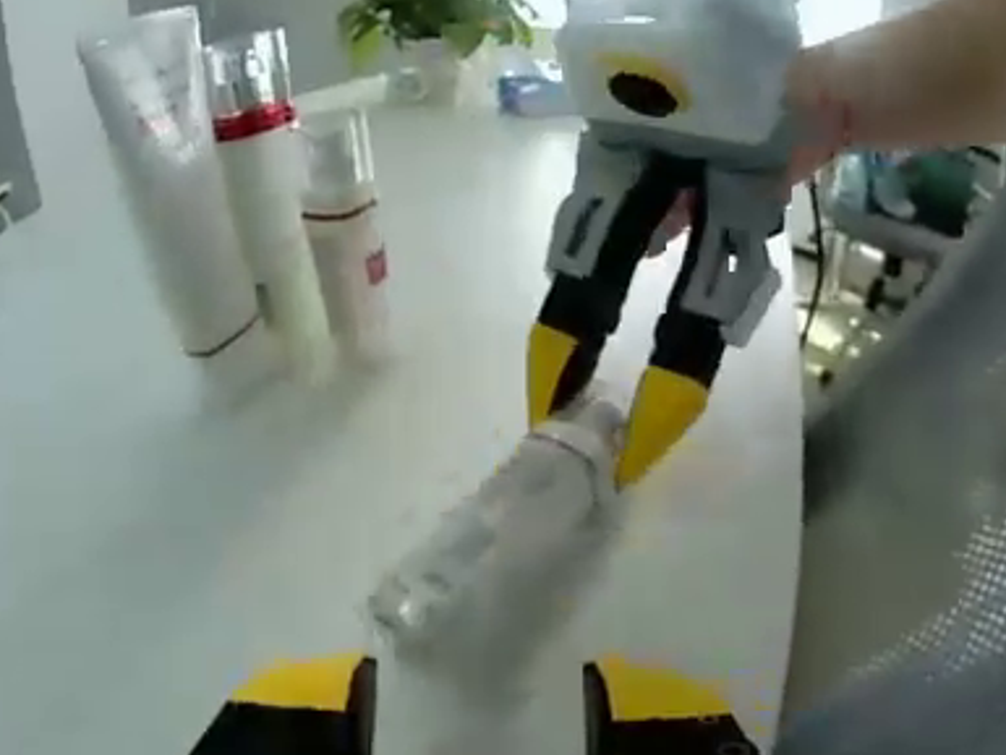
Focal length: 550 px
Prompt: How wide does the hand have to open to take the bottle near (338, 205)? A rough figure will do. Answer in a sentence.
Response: I'd estimate 3 centimeters.

